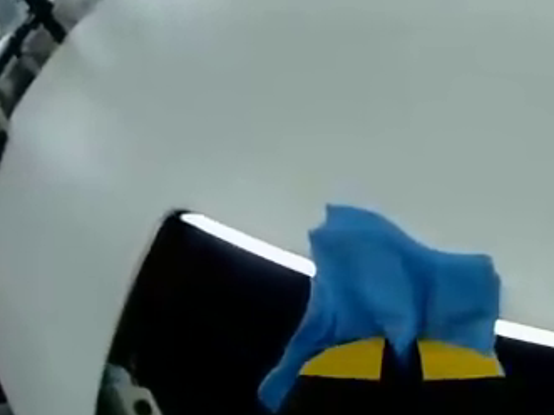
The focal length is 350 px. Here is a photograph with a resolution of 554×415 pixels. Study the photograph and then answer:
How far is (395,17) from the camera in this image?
20.9cm

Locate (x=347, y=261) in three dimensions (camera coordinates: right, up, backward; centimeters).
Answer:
(2.5, -2.0, -12.6)

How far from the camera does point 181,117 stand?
10.00 inches

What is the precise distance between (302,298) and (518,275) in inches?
3.70

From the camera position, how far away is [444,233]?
140 millimetres

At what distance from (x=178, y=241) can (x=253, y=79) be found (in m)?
0.121

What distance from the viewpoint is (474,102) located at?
15.8cm

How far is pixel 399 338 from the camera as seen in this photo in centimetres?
10.2

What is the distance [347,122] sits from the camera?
187 mm

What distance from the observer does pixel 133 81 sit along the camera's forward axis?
0.323 metres

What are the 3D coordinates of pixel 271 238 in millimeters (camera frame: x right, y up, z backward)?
(-3, -15, -178)

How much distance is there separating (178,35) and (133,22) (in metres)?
0.158

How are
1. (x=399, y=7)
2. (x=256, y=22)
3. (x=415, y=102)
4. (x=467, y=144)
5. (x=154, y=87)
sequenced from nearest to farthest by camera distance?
(x=467, y=144) → (x=415, y=102) → (x=399, y=7) → (x=256, y=22) → (x=154, y=87)

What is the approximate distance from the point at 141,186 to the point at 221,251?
9.8cm

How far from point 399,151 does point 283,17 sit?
0.555 feet

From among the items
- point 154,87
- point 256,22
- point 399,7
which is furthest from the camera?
point 154,87

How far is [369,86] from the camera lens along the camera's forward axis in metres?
0.192

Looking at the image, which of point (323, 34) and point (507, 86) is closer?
point (507, 86)

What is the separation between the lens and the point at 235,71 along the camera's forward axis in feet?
0.824

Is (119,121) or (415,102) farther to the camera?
(119,121)

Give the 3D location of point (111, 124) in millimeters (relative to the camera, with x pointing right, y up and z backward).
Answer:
(-163, 72, -304)

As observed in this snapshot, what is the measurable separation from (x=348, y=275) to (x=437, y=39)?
0.531ft
